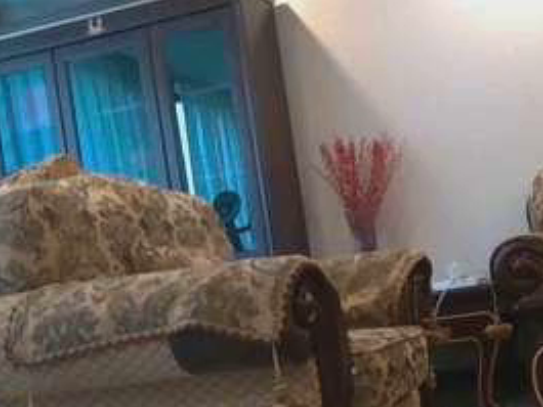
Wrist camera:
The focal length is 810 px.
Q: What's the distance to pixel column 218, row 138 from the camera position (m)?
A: ~3.977m
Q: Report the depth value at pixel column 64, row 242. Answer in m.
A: ~1.994m
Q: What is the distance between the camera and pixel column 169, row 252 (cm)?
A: ~232.4cm
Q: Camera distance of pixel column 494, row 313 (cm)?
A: ~292.2cm
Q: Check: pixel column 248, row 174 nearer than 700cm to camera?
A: Yes
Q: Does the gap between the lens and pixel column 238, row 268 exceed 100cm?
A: Yes
